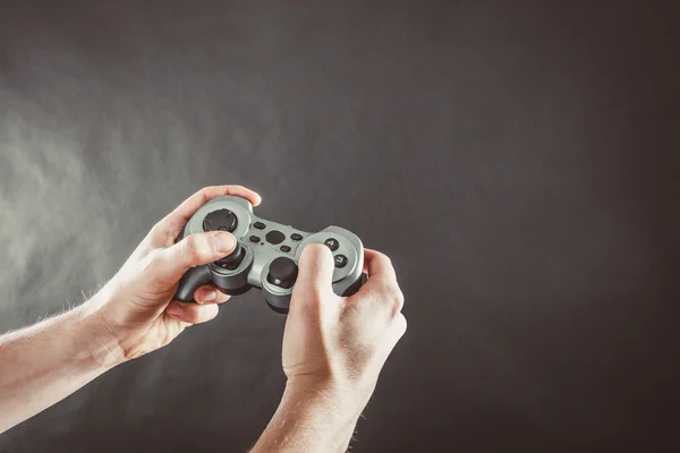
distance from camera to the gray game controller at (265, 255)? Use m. 0.819
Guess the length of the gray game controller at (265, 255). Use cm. 14.5
